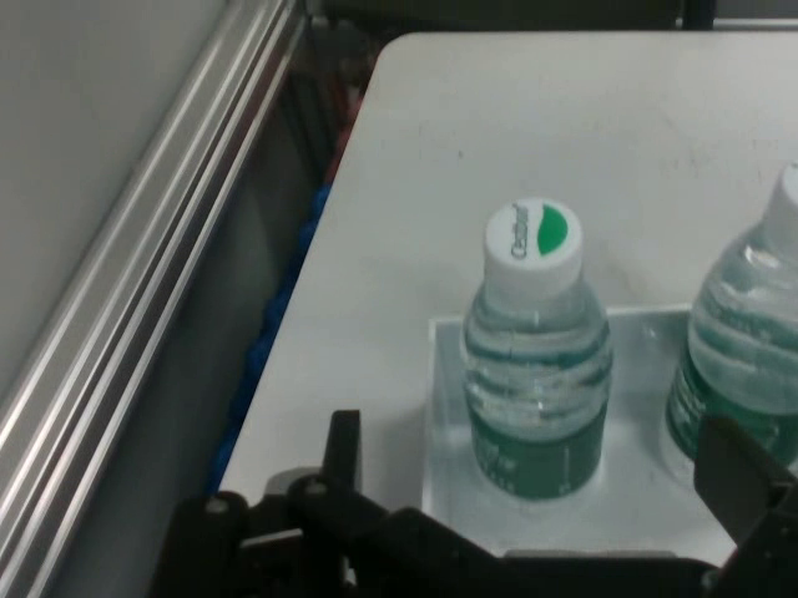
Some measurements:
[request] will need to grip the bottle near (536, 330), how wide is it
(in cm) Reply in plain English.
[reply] Width-wise, the bottle near (536, 330) comes in at 5.9 cm.
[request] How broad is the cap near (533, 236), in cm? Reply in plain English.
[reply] Measured across, the cap near (533, 236) comes to 3.3 cm.
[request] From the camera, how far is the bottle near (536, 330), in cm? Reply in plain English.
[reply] The bottle near (536, 330) appears at a camera distance of 27.9 cm.
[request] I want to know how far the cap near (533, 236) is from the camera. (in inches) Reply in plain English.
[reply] Relative to the camera, the cap near (533, 236) sits at a depth of 10.4 in.
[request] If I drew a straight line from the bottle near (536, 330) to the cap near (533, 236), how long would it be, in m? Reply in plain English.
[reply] The bottle near (536, 330) and the cap near (533, 236) are 0.037 m apart.
